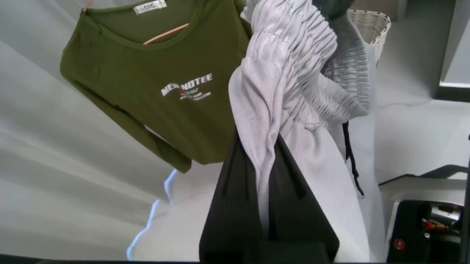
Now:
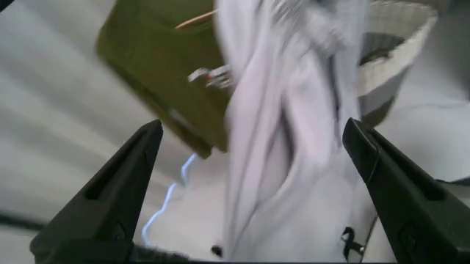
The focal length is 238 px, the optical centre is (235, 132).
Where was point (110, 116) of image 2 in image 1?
[84, 136]
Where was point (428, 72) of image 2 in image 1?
[393, 73]
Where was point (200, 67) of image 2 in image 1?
[171, 83]
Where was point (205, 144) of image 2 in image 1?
[184, 158]
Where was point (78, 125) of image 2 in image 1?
[50, 147]
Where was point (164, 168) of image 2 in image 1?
[145, 186]
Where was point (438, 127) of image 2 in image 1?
[407, 124]
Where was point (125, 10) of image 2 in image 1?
[89, 30]
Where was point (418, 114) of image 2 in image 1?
[388, 113]
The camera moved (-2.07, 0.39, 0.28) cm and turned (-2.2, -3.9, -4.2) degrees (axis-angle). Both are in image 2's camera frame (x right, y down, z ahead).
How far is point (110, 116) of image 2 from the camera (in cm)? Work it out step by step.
Same point in image 1: (84, 136)
Lens distortion: small
Corrected for the turn = (84, 136) rotated by (2.2, 3.9, 4.2) degrees = (106, 117)
Disparity in x = 106 − 110 = -4 px, too small to triangulate
Depth ≈ 103.7 cm
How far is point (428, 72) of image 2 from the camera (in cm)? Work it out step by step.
Same point in image 1: (393, 73)
Lens distortion: small
Corrected for the turn = (393, 73) rotated by (2.2, 3.9, 4.2) degrees = (424, 73)
Disparity in x = 424 − 428 = -4 px, too small to triangulate
Depth ≈ 117.9 cm
